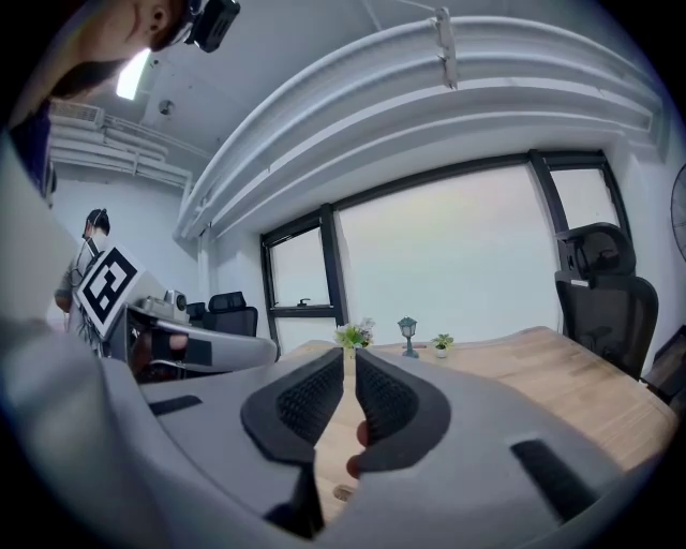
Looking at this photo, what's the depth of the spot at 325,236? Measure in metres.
1.29
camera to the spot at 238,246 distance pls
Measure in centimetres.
153
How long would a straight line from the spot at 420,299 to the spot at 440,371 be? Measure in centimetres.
109
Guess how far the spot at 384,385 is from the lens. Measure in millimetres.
73
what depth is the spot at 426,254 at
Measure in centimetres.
103
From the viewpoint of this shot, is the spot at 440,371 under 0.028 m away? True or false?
False.
